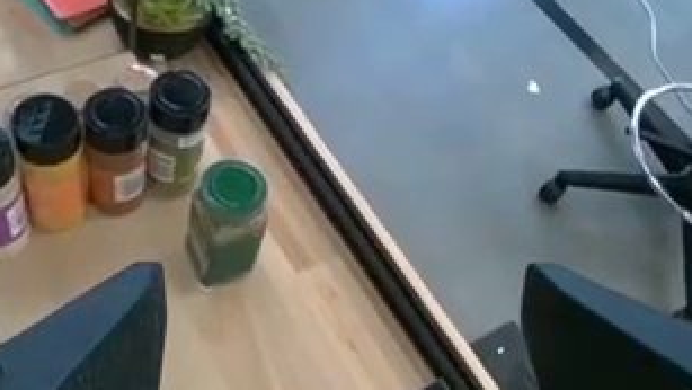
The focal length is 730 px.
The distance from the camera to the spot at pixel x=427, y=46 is 200.8 centimeters.
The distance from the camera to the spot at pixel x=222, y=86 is 71.7 centimeters.
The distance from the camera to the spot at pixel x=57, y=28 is 70.3 centimeters.
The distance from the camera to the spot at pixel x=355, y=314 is 61.8 centimeters.
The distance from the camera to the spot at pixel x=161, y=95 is 50.1 centimeters.
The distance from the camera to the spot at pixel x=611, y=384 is 8.6 centimeters.
